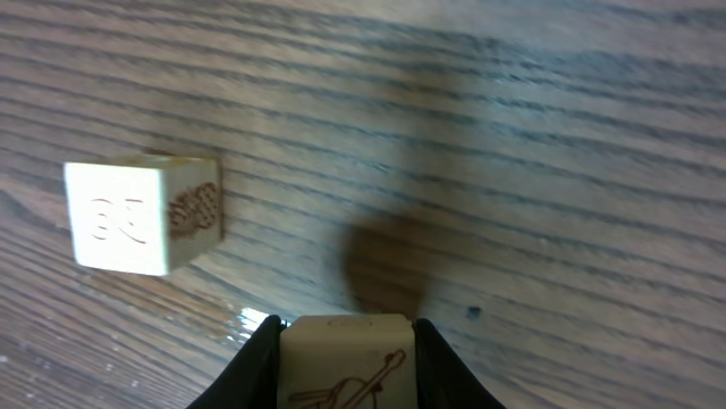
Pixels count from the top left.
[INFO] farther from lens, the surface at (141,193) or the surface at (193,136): The surface at (193,136).
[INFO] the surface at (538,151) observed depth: 4.2 inches.
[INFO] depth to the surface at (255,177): 4.9 inches.
